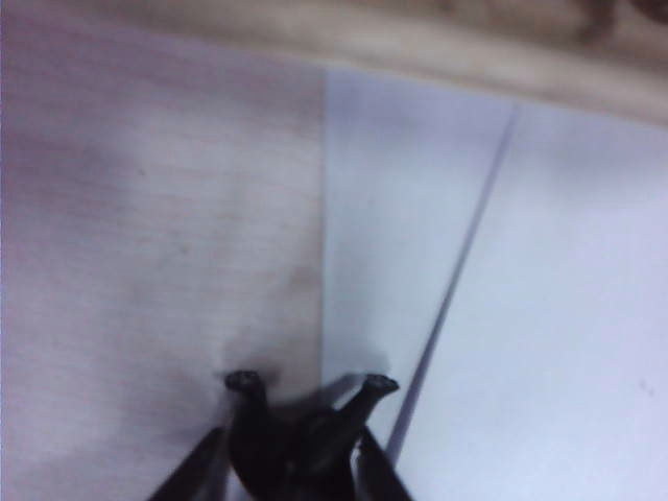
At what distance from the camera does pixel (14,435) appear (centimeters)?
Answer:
Approximately 10.1 cm
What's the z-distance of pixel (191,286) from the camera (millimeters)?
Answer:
Approximately 99 mm
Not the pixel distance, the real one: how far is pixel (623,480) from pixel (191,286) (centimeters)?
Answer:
Approximately 12.3 cm
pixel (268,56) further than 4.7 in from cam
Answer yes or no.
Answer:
No
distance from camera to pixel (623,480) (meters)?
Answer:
Approximately 0.127 m
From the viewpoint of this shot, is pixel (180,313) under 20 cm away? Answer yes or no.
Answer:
Yes
